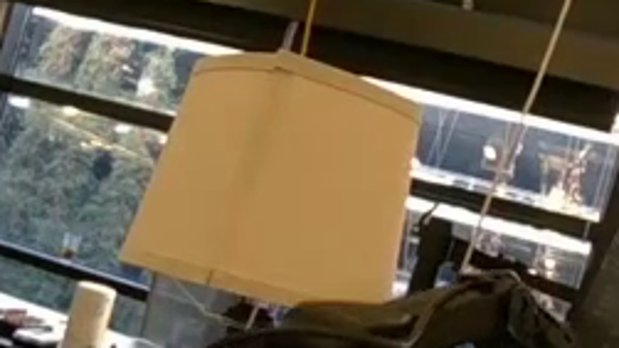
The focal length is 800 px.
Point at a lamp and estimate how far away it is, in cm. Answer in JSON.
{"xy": [270, 218], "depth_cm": 65.0}
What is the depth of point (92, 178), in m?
4.08
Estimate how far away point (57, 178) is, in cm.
412.9
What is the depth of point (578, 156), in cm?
350.0
